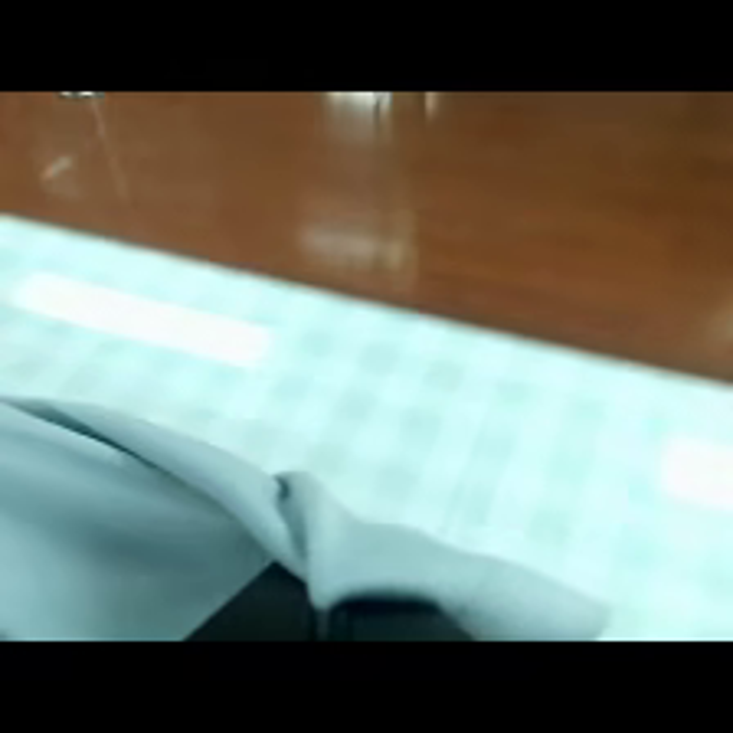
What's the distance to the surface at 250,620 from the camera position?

139 millimetres

